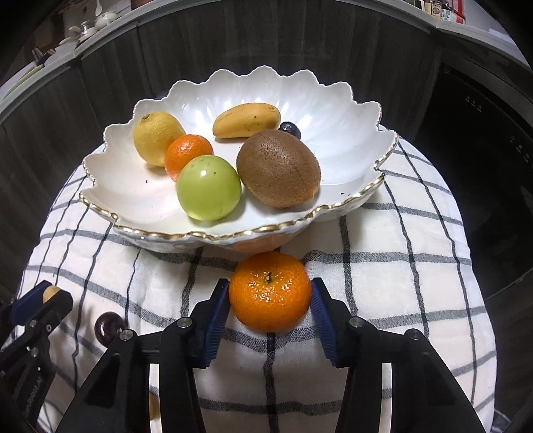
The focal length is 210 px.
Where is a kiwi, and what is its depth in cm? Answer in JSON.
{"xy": [277, 168], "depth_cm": 12.9}
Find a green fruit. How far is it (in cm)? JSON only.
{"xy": [208, 188], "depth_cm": 13.1}
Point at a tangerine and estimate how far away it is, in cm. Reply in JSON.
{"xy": [269, 291], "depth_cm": 9.9}
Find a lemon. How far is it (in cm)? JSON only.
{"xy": [157, 142], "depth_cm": 15.8}
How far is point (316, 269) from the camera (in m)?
0.14
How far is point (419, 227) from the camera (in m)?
0.16
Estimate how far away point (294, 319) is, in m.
0.10
